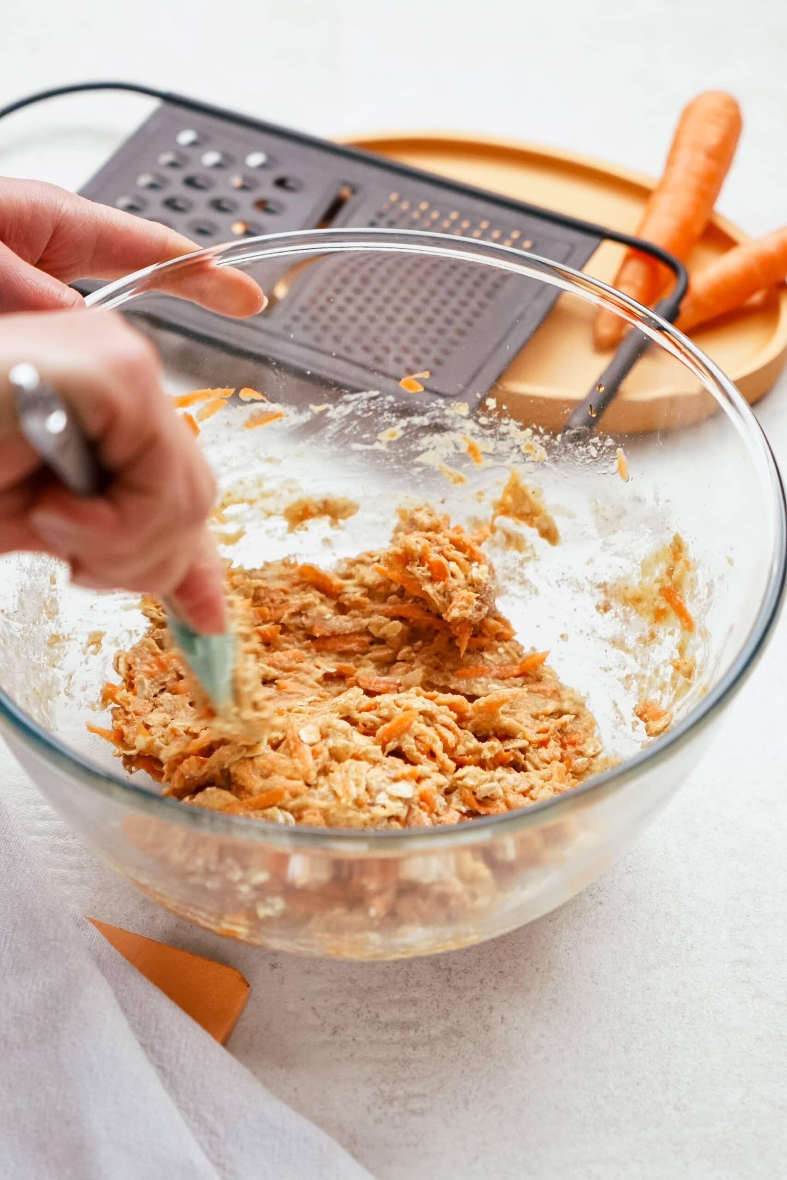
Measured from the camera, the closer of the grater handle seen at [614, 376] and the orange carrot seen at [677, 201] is the grater handle.
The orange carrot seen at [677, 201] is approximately 0.03 meters in width.
